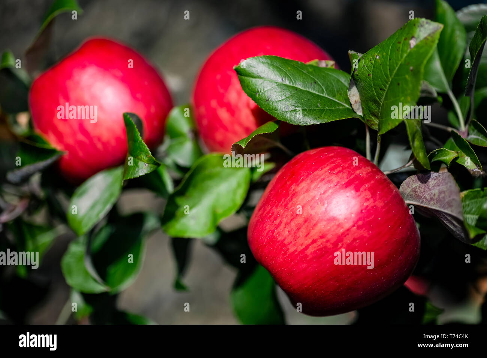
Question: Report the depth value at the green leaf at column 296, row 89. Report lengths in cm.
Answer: 25.2 centimeters

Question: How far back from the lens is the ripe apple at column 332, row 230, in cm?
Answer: 24.1 centimeters

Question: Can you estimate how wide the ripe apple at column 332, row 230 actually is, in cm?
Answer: 7.1 centimeters

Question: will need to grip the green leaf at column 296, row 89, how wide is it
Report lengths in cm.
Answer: 2.7 centimeters

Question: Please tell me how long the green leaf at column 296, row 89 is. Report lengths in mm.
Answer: 57 millimeters

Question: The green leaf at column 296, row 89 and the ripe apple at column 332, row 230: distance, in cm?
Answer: 6.4 centimeters

